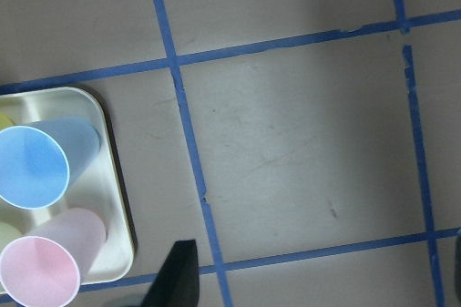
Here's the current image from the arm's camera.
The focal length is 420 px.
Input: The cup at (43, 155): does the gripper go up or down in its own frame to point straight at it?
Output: Go down.
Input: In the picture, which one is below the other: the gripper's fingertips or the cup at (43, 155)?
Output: In the picture, the gripper's fingertips are below the cup at (43, 155).
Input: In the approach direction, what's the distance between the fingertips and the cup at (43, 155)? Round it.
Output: 23 cm in the pointing direction.
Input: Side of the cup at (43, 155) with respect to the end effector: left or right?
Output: left
